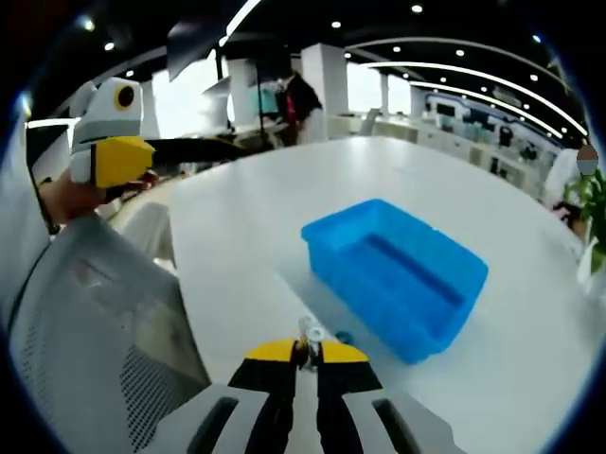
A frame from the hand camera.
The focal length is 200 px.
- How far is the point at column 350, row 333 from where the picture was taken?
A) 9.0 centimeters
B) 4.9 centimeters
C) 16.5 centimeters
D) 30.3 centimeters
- C
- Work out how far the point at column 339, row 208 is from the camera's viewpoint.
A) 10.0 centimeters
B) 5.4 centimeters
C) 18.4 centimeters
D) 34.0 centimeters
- D
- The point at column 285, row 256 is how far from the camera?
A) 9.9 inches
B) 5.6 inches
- A
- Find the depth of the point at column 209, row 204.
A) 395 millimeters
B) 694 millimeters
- A
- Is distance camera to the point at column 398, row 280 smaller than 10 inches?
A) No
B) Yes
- B
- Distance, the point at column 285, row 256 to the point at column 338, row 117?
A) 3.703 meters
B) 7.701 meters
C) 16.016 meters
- A
